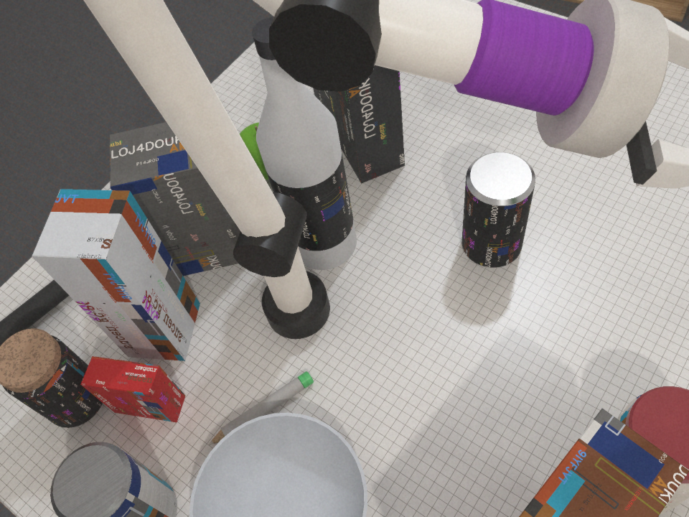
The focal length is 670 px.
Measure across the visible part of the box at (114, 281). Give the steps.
Real span: about 9.6 cm
Opposite edges: (85, 310), (159, 239)
Span in the image = sqrt((159 - 85)^2 + (310 - 239)^2) = 103 px
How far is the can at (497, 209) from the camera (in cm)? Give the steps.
Real span: about 6.2 cm
Opposite edges: (464, 207), (528, 212)
Span in the image = sqrt((528 - 464)^2 + (212 - 207)^2) = 64 px
Depth = focal length * real span / span in the image = 670 * 6.2 / 64 = 64.9 cm
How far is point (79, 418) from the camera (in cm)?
67.0
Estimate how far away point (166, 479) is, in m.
0.647
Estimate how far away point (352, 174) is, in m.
0.822
